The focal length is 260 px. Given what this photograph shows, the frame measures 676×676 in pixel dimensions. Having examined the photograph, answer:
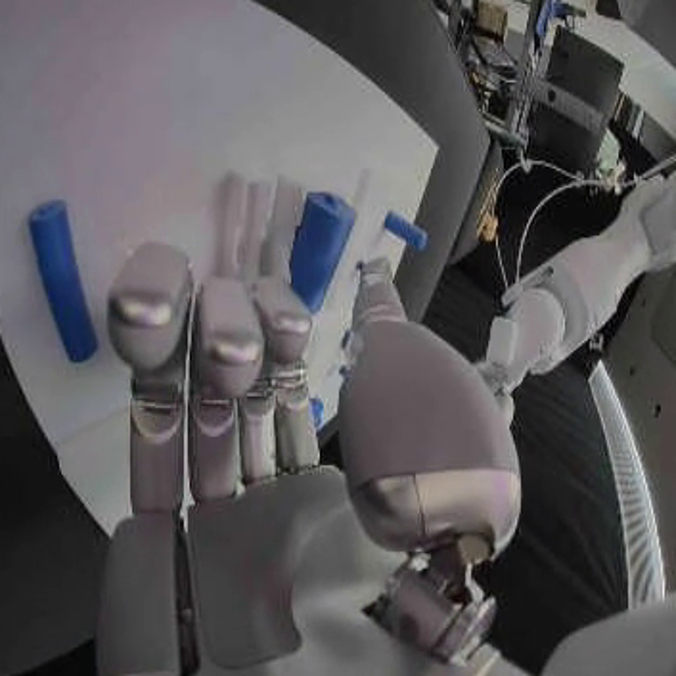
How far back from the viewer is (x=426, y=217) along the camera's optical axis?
0.365 m

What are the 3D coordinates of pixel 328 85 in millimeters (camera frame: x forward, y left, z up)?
(124, 3, 121)

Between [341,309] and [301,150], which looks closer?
[301,150]

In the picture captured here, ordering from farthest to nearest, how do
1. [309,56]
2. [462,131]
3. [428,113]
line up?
[462,131], [428,113], [309,56]

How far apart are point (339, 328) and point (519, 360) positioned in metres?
0.244

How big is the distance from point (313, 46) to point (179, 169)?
0.091 meters

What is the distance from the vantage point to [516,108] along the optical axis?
75.2cm

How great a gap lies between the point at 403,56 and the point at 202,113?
0.173 m

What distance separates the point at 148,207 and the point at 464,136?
0.447 metres

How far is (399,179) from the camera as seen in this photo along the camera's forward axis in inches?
9.34

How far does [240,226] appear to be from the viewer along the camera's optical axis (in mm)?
129

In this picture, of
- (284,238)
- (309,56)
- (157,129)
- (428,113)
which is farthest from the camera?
(428,113)

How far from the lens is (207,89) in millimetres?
79

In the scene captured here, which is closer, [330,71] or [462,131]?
[330,71]

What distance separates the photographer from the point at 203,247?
11.7cm

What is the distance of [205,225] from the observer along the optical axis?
0.367 ft

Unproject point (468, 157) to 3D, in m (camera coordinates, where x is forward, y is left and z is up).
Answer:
(0.412, -0.256, 0.272)

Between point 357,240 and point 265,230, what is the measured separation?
0.104 m

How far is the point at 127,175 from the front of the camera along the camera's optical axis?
0.234 feet

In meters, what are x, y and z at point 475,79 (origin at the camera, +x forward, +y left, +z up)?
(0.873, -0.678, 0.959)

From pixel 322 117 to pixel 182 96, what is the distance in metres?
0.086

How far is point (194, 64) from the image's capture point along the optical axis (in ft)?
0.228

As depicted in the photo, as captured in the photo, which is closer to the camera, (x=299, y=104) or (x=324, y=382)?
(x=299, y=104)
